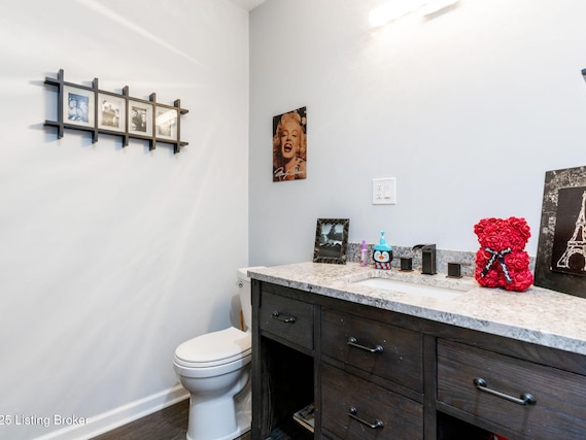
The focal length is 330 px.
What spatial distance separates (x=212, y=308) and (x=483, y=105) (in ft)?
6.27

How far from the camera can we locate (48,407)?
1631 millimetres

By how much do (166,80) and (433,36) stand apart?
58.7 inches

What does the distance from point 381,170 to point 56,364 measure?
186 cm

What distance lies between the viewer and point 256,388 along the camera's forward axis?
1.47m

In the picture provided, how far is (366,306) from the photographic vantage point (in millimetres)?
1026

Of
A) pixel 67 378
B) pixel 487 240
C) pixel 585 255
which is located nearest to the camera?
pixel 585 255

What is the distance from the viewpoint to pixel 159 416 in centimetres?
190

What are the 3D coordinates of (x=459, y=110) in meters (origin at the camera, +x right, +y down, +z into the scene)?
(0.71, -0.46, 1.37)

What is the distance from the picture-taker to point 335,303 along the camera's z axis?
1123 millimetres

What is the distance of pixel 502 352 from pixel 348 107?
1.38 meters

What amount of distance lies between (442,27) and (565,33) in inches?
18.3

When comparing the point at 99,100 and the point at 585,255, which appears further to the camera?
the point at 99,100

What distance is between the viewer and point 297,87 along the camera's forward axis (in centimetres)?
205

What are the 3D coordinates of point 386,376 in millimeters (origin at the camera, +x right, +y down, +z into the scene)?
(281, 467, 978)

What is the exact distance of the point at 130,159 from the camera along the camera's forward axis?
1881mm

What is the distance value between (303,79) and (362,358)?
63.8 inches

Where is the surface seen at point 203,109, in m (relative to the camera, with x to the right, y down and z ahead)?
(-0.58, -0.72, 2.18)

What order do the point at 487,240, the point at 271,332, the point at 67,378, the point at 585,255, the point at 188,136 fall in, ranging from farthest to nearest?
the point at 188,136 → the point at 67,378 → the point at 271,332 → the point at 487,240 → the point at 585,255

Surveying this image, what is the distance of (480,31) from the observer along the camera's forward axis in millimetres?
1314

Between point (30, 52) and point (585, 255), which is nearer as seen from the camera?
point (585, 255)

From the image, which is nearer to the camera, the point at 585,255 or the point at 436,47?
the point at 585,255

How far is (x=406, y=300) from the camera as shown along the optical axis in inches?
37.0
